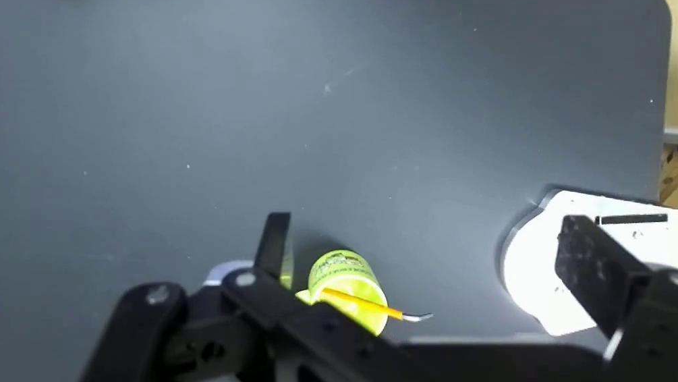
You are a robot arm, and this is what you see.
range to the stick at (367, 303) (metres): 0.536
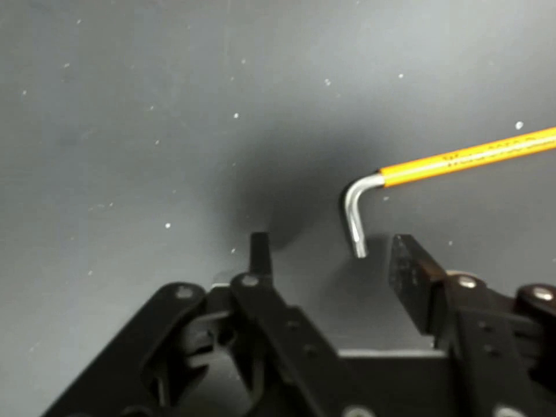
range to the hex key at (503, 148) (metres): 0.181
